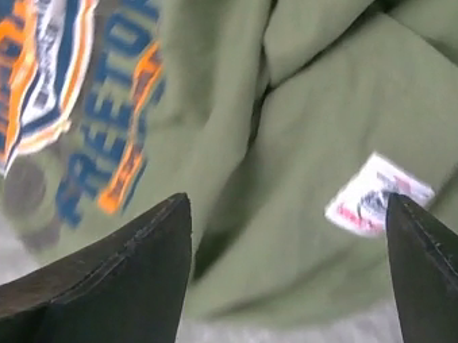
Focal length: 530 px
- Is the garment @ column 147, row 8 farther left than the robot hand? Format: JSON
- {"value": true}
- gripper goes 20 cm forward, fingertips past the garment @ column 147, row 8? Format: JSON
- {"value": true}
